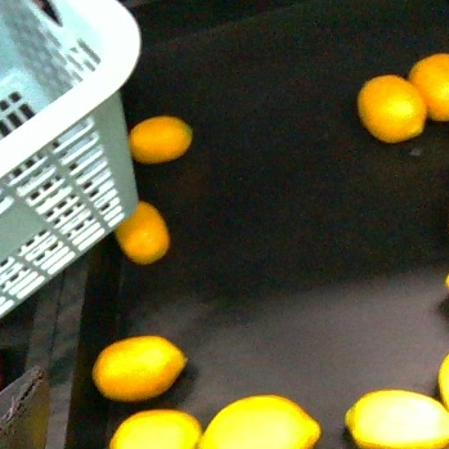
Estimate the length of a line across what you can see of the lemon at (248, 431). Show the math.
Real size ≈ 9.1 cm
Endpoints: (204, 435), (319, 426)
Apparent size = sqrt((319 - 204)^2 + (435 - 426)^2) = 115 px
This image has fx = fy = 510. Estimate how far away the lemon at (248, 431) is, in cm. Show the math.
Depth = focal length * real size / apparent size = 510 * 9.1 / 115 = 40.4 cm
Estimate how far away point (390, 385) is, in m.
0.422
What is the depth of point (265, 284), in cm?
51.9
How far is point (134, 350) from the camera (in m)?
0.462
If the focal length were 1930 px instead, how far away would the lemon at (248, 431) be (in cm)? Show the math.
Depth = focal length * real size / apparent size = 1930 * 9.1 / 115 = 152.7 cm
